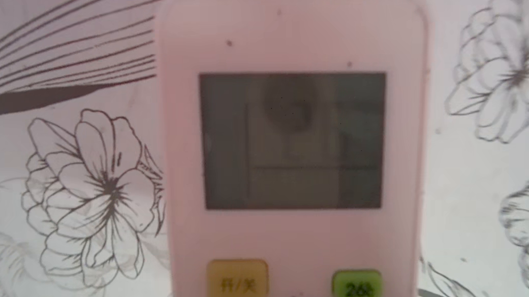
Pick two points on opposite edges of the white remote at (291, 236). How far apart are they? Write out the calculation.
Real size ~ 4.9 cm
Edges: (168, 236), (419, 236)
Size in pixels = 419 - 168 = 251 px
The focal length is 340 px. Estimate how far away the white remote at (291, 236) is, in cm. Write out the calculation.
Distance from the camera = focal length * real size / size in pixels = 340 * 4.9 / 251 = 6.6 cm
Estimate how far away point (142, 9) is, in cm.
12.3
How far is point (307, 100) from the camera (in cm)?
6.1
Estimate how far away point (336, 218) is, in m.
0.065
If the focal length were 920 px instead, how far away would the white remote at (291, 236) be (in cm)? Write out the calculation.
Distance from the camera = focal length * real size / size in pixels = 920 * 4.9 / 251 = 18.0 cm
